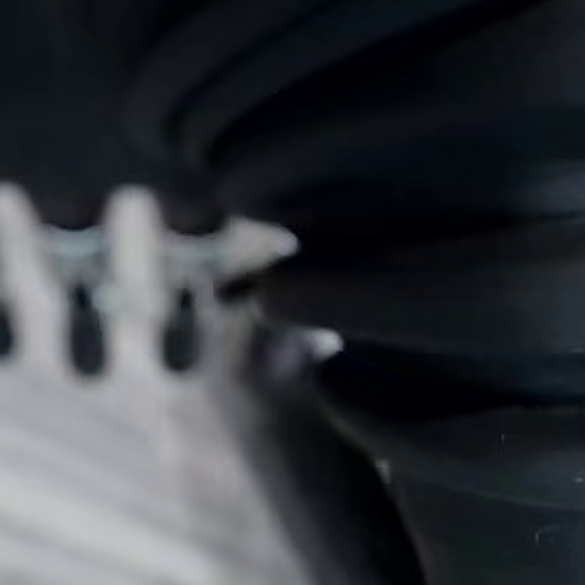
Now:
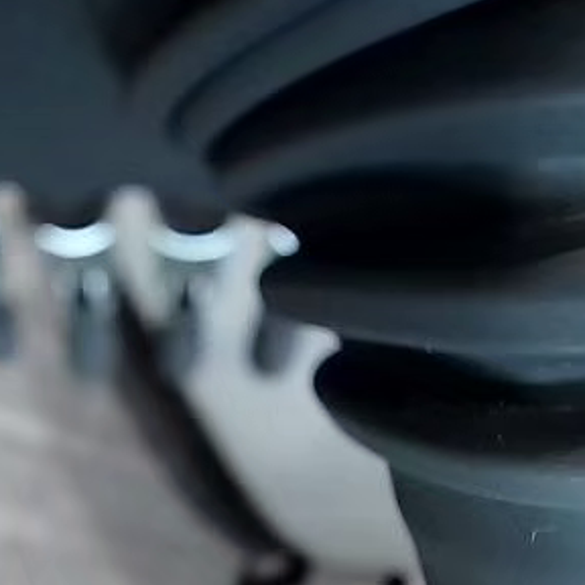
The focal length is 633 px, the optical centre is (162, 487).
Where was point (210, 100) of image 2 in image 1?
on the gripper
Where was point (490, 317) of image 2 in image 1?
on the gripper
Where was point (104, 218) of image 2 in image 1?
on the gripper
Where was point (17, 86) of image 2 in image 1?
on the gripper
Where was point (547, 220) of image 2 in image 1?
on the gripper
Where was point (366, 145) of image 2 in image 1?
on the gripper
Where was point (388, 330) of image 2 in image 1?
on the gripper
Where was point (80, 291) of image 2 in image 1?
on the gripper
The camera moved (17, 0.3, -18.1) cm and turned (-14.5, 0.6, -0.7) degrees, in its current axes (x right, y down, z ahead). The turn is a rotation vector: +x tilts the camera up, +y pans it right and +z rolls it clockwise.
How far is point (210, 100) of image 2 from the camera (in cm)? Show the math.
Match in image 1: it moves with the camera, so can't triangulate
Estimated depth ≈ 7.3 cm
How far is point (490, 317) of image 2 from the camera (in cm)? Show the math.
Match in image 1: it moves with the camera, so can't triangulate
Estimated depth ≈ 6.2 cm
